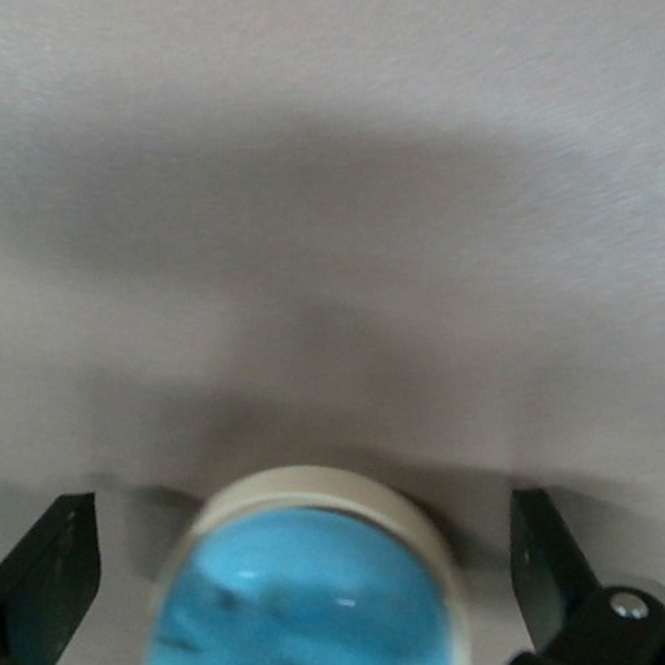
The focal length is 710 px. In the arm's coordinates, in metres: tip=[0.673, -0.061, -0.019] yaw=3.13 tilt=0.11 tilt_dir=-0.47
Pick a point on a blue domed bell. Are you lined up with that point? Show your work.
Blue domed bell: pixel (309, 605)
Spot straight below the gripper: (303, 503)
Gap right in the image ≈ 0.008 m
Gap up in the image ≈ 0.000 m
Image right, in the arm's axes = (cos(yaw), sin(yaw)) = (cos(3.13), sin(3.13)) = (-1.000, 0.012)
Image up, in the arm's axes = (-sin(yaw), cos(yaw)) = (-0.012, -1.000)
Move = gap right × image right + gap up × image up = 0.008 × (-1.000, 0.012) + 0.000 × (-0.012, -1.000) = (-0.008, 0.000) m
Goal = tip + move = (0.673, -0.061) + (-0.008, 0.000) = (0.665, -0.061) m
Distance to move = √((-0.008)² + 0.000²) = 0.008 m
Lined up (within 0.02 m)? 0.008 < 0.02, so yes
